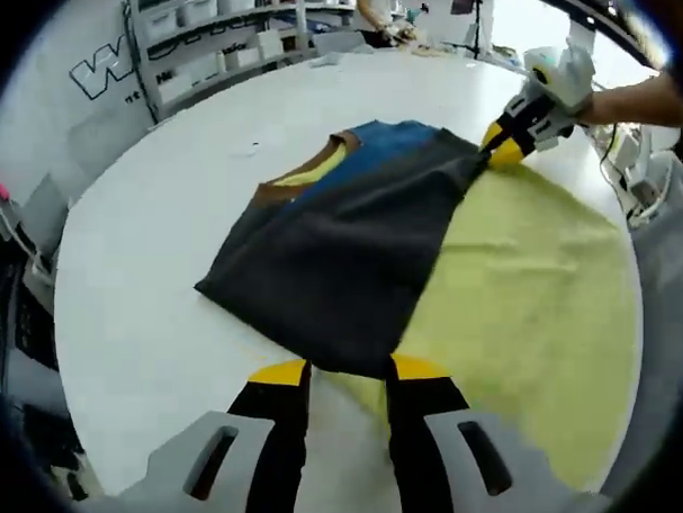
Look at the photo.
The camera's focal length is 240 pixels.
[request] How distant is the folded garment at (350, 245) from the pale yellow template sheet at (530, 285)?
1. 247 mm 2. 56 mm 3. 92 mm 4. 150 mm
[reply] 4. 150 mm
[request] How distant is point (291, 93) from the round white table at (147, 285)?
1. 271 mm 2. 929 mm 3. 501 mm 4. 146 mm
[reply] 3. 501 mm
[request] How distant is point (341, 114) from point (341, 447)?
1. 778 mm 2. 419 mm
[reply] 2. 419 mm
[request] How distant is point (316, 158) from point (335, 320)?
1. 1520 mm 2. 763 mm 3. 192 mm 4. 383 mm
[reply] 3. 192 mm
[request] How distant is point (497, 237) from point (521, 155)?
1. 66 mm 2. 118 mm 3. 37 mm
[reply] 2. 118 mm
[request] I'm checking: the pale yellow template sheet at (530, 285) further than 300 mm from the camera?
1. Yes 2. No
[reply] 2. No
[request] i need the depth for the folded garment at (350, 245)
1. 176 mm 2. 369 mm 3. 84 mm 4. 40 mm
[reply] 1. 176 mm
